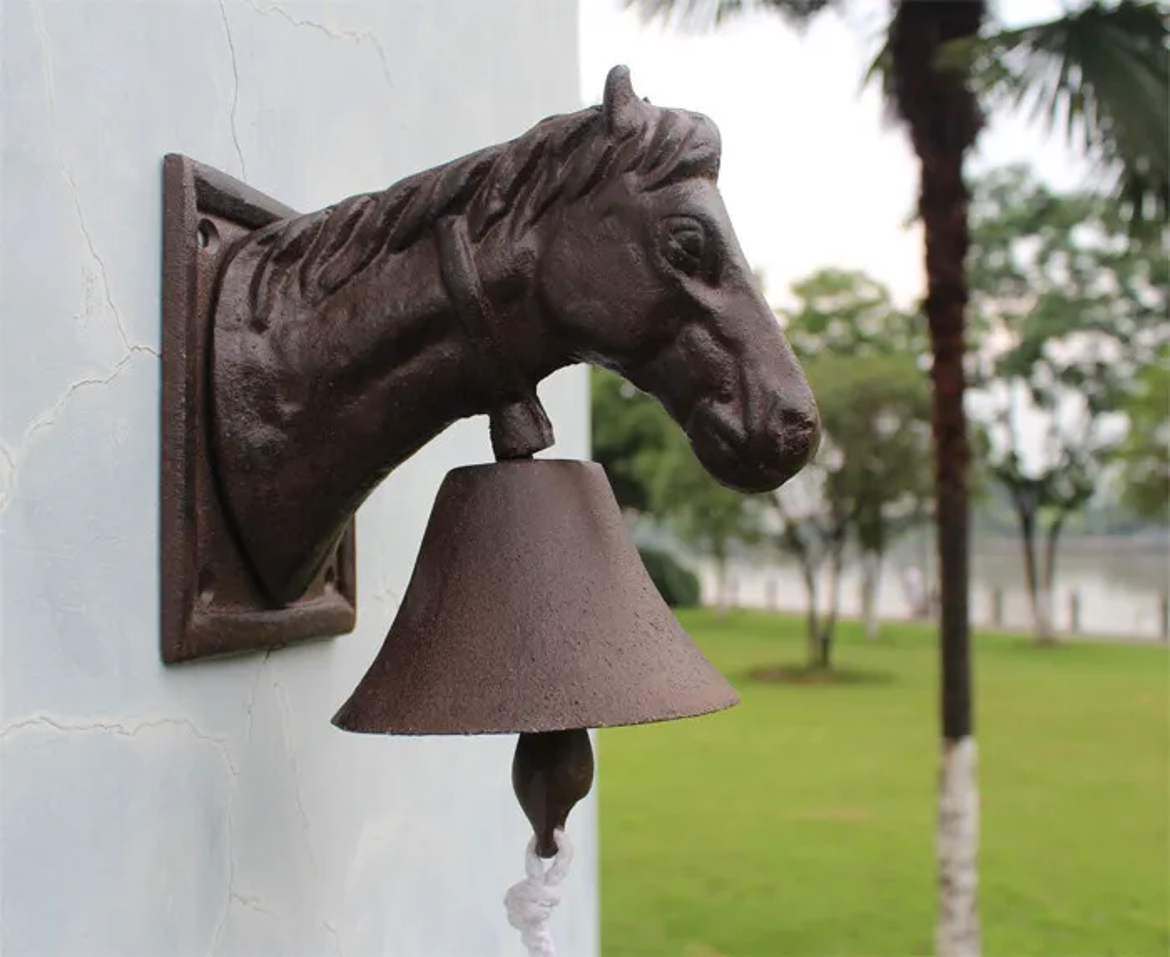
the wall mounting plate at (191, 490) longest dimension = 6 inches
the bell at (534, 630) real width = 4 inches
